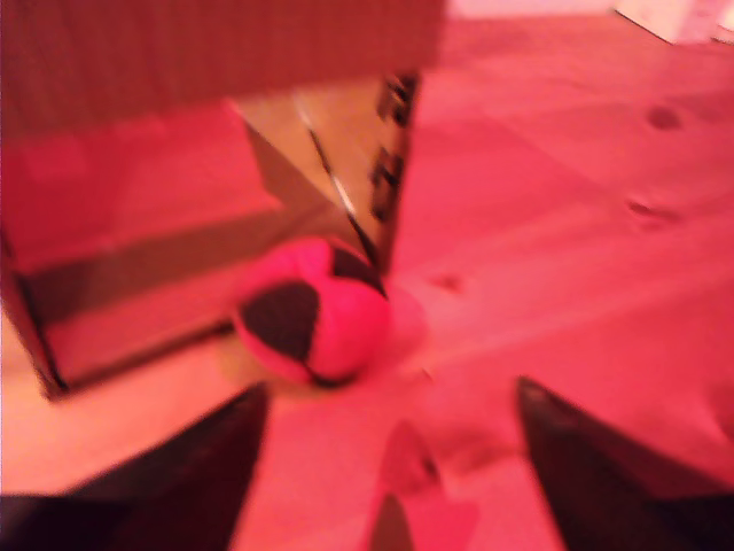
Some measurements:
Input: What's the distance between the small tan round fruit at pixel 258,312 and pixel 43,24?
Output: I can't see the small tan round fruit here.
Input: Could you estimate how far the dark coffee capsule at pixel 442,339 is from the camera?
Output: I can't spot any dark coffee capsule.
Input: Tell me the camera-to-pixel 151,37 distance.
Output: 11.2 centimetres.
